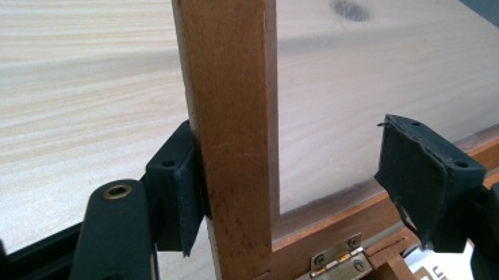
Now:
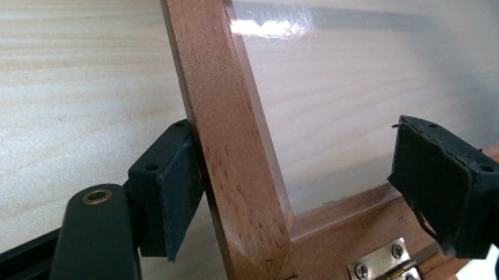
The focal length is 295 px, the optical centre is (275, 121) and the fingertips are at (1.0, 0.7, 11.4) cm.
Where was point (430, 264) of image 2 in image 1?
[376, 247]
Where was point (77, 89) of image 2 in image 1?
[101, 158]
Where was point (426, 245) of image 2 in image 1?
[378, 234]
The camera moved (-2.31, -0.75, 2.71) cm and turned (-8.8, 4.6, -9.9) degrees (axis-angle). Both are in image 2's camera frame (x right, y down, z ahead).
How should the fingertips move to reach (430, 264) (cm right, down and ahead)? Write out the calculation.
Same point in image 1: (376, 247)
Lens distortion: small
With the camera's turn undone = (376, 247) rotated by (8.8, -4.6, 9.9) degrees = (328, 207)
Parallax in x = 328 − 430 = -102 px
Pixels from centre = 328 − 275 = 53 px
Depth = (focal length × move right − pixels from centre × move ahead) / parallax = (295 × (-2.31) − 53 × 2.71) / (-102) = (-681.45 − 143.63) / (-102) = -825.08 / (-102) = 8.1 cm
Right of the camera = (x − centre x) × depth / focal length = (430 − 275) × 8.1 / 295 = 4.3 cm
Down from the camera = (y − centre y) × depth / focal length = (264 − 121) × 8.1 / 295 = 3.9 cm
Offset = (right, down, depth) − fingertips = (4.3, 3.9, 8.1) − (1.0, 0.7, 11.4) = (3.3, 3.2, -3.3) cm
Between the fingers? no
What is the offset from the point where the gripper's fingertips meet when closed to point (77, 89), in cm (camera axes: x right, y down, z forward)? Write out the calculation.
Same point in image 1: (101, 158)
Lens distortion: small
With the camera's turn undone = (101, 158) rotated by (8.8, -4.6, 9.9) degrees = (67, 79)
Parallax in x = 67 − 77 = -10 px
Pixels from centre = 67 − 275 = -208 px
Depth = (focal length × move right − pixels from centre × move ahead) / parallax = (295 × (-2.31) − (-208) × 2.71) / (-10) = (-681.45 − (-563.68)) / (-10) = -117.77 / (-10) = 11.8 cm
Right of the camera ≈ -8.1 cm
Down from the camera ≈ -1.3 cm
Offset = (right, down, depth) − fingertips = (-8.1, -1.3, 11.8) − (1.0, 0.7, 11.4) = (-9.1, -2.0, 0.4) cm
Between the fingers? no
